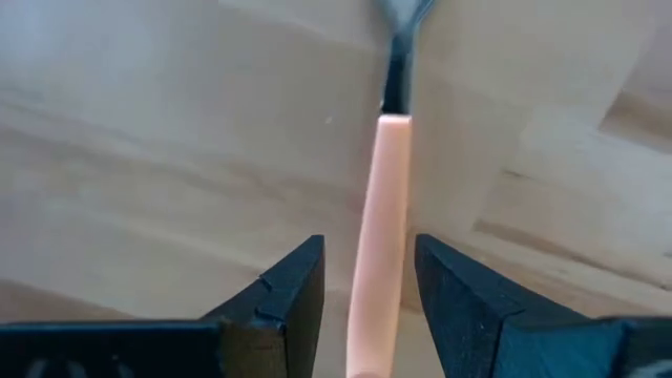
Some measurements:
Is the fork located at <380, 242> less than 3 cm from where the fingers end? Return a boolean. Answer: True
